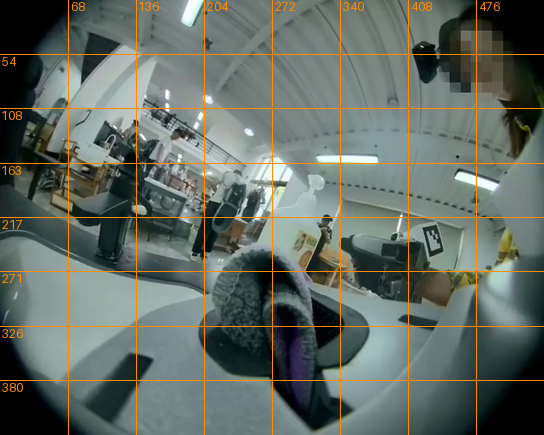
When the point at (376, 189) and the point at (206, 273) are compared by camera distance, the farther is the point at (376, 189).
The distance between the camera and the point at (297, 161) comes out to 362 centimetres.
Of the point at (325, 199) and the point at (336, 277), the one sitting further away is the point at (325, 199).
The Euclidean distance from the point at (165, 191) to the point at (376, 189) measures 479 centimetres.
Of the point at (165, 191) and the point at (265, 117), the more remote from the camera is the point at (265, 117).
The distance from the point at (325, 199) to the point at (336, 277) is 246 centimetres.
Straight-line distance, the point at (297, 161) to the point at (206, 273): 385 centimetres.
